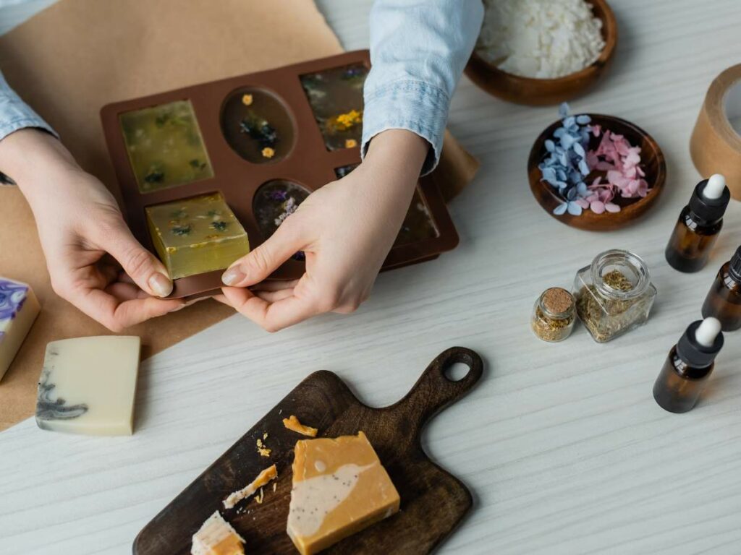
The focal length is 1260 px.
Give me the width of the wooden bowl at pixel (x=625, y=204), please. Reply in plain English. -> About 101 millimetres.
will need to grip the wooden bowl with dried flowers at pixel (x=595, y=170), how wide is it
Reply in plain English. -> Roughly 103 millimetres.
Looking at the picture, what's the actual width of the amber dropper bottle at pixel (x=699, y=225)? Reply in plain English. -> It measures about 29 millimetres.
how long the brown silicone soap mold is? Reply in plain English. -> Approximately 255 millimetres.
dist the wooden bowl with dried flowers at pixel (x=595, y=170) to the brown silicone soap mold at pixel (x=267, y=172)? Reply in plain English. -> I'd say 245 millimetres.
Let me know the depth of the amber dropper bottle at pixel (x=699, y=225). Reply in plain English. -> Somewhere near 884 millimetres.
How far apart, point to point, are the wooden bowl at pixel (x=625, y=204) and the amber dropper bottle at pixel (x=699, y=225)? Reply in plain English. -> Straight line: 64 millimetres.
